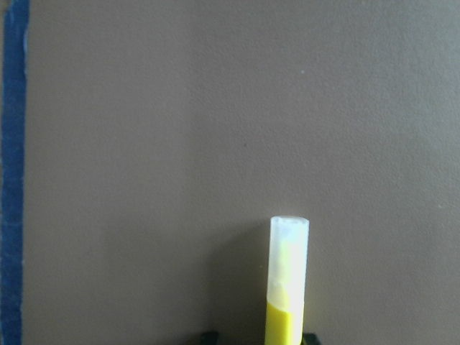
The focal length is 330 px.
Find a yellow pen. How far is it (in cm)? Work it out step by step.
Position in the image: (287, 287)
Edges: (268, 280), (305, 282)
Size in pixels = √((305 - 268)² + (282 - 280)²) = 37 px
True size ≈ 1.5 cm
Depth = focal length · true size / size in pixels = 330 · 1.5 / 37 = 13.4 cm
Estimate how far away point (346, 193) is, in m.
0.143
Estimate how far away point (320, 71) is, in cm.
13.7
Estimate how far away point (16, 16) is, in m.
0.132
